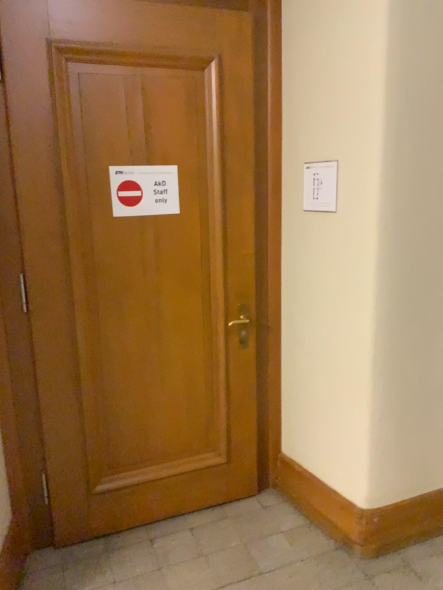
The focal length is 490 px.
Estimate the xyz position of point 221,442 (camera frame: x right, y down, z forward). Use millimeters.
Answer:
(5, 795, 2506)

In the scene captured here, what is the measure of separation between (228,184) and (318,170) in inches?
16.5

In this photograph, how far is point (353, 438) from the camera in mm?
2174

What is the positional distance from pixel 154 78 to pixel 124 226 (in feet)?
2.10

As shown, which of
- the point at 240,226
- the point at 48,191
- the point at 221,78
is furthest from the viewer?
the point at 240,226

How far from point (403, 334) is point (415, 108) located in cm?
91

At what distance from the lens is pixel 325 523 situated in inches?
92.0

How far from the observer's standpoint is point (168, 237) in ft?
7.29

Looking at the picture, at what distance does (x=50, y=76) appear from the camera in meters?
1.90

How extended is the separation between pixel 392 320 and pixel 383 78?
0.96 meters

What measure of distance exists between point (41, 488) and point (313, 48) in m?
2.32

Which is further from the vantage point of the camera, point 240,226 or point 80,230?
point 240,226

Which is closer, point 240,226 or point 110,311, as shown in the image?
point 110,311

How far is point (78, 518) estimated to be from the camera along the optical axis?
231 cm

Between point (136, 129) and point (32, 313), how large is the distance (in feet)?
2.96

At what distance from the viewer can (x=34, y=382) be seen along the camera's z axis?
2.14 metres

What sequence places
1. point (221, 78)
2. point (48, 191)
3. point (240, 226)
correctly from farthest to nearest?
point (240, 226) > point (221, 78) > point (48, 191)

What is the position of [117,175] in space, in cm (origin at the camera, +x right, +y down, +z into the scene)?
(-44, -49, 208)

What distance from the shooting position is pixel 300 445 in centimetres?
253

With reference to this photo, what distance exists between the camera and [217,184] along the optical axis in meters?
2.24

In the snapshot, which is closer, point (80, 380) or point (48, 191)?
point (48, 191)

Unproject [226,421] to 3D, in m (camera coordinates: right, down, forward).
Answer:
(0.03, 0.68, 2.49)

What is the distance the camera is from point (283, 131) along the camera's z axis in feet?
7.59
